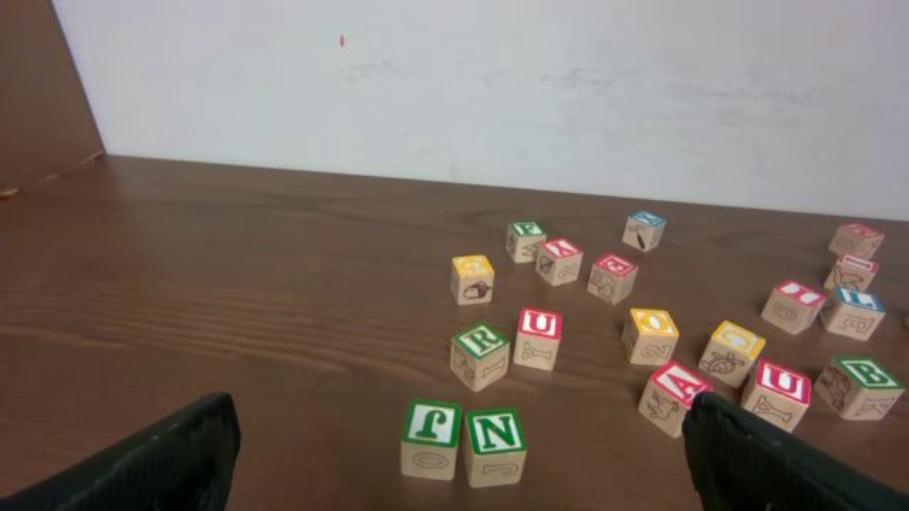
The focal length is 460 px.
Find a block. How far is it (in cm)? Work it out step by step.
Pixel: (859, 389)
Opposite edges: (836, 412), (878, 364)
Size in the image = √((878 − 836)² + (412 − 364)²) = 64 px
Physical size ≈ 4.3 cm
Distance = focal length × physical size / size in the image = 460 × 4.3 / 64 = 30.9 cm
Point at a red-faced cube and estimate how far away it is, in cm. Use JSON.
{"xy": [777, 389], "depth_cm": 28.8}
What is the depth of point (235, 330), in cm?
35.1
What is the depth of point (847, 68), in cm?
51.5
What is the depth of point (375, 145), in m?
0.598
